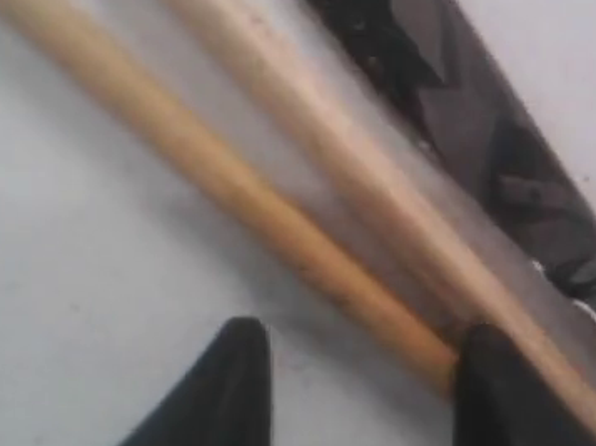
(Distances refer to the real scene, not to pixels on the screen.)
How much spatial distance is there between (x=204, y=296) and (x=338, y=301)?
0.072 feet

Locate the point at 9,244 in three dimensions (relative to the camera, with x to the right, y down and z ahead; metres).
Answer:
(-0.040, 0.003, 0.121)

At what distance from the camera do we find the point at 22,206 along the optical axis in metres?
0.120

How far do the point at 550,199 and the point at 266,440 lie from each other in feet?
0.180

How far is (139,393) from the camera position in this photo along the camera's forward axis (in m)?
0.130

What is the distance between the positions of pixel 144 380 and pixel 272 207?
36mm

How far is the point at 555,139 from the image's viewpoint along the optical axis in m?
0.123

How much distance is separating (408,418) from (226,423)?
0.049 meters

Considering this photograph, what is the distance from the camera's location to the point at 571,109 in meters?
0.122

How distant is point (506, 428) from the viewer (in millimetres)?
89

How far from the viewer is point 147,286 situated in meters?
0.125

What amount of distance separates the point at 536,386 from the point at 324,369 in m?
0.042

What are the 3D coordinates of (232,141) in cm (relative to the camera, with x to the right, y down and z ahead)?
(-0.9, -1.2, 11.8)

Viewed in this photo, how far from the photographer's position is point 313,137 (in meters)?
0.115

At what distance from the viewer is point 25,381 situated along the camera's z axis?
12.8 centimetres

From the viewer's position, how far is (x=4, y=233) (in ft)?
0.396

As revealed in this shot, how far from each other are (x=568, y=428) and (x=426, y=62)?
5.4cm

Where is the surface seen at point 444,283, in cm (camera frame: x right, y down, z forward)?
(2.1, 0.9, 11.7)
